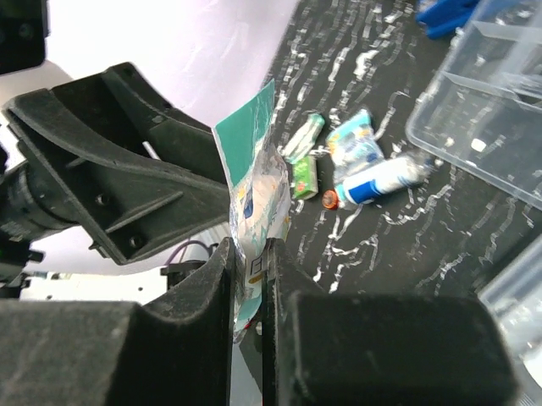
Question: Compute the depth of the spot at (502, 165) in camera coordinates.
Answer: 29.1 cm.

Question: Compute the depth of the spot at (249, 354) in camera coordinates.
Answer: 54.6 cm.

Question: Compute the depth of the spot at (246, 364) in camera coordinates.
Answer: 55.1 cm.

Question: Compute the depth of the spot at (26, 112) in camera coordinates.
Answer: 15.4 cm.

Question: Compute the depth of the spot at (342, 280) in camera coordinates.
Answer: 41.6 cm.

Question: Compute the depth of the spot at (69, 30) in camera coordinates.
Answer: 54.1 cm.

